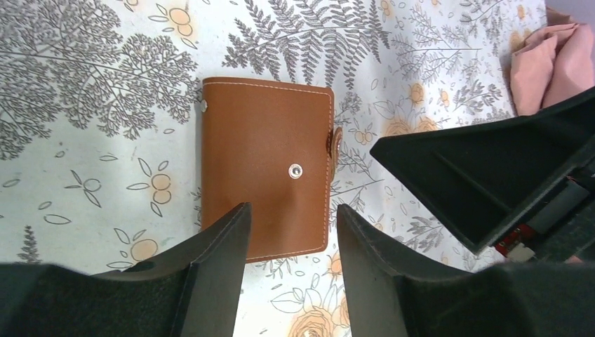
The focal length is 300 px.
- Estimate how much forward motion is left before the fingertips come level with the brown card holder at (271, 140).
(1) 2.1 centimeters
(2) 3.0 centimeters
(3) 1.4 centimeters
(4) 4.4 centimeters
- (4) 4.4 centimeters
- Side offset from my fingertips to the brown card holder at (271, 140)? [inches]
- 0.5 inches to the left
